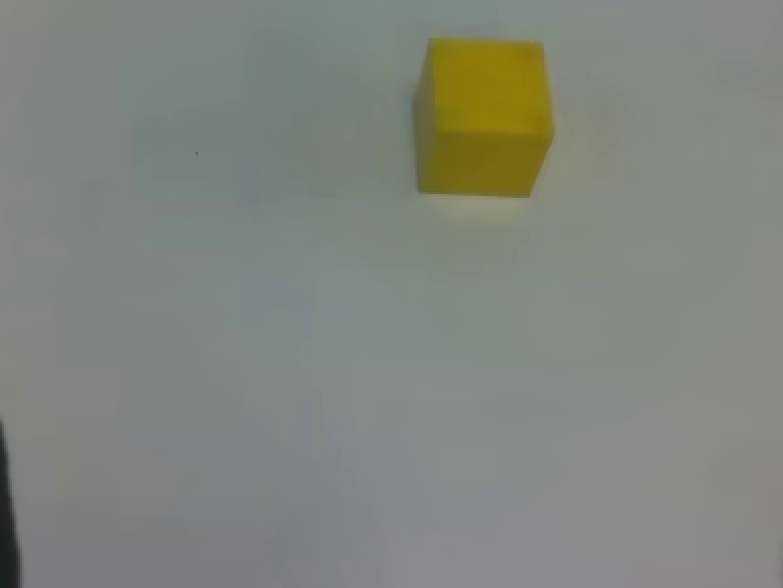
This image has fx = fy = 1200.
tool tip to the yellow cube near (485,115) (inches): 10.6
